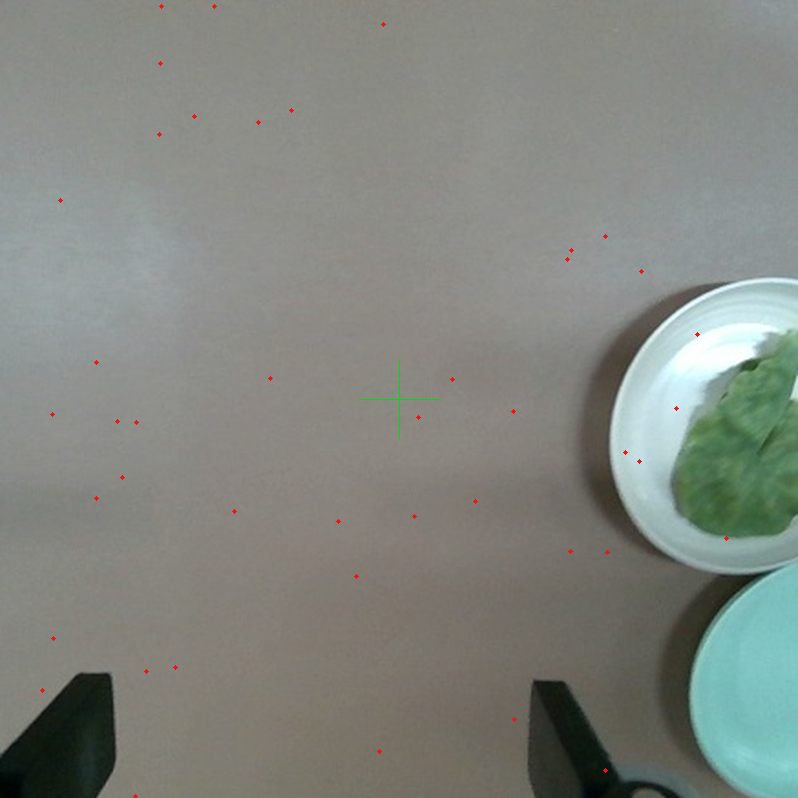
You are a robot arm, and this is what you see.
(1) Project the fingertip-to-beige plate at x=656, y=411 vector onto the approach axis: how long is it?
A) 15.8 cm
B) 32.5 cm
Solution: B) 32.5 cm
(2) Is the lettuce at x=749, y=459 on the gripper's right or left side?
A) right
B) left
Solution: A) right
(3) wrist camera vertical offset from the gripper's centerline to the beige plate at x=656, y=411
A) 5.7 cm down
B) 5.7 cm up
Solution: B) 5.7 cm up
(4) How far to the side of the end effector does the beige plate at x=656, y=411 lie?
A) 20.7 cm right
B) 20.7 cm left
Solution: A) 20.7 cm right
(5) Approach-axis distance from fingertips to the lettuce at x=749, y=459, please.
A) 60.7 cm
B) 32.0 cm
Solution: B) 32.0 cm
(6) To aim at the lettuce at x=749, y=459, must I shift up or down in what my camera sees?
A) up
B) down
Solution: A) up
